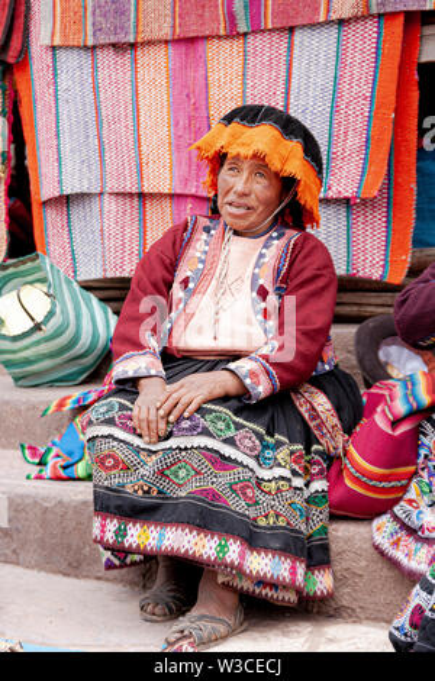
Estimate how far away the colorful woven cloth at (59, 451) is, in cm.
318.0
